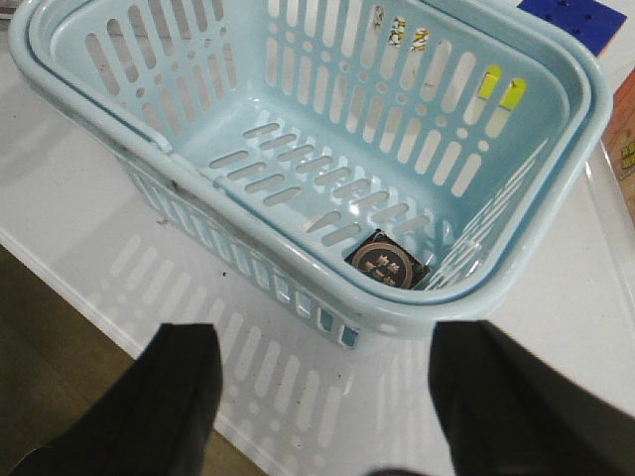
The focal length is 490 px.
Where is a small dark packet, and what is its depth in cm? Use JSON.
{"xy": [387, 264], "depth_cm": 38.9}
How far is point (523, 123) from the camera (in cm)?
33.9
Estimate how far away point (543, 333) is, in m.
0.405
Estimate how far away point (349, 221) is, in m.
0.438
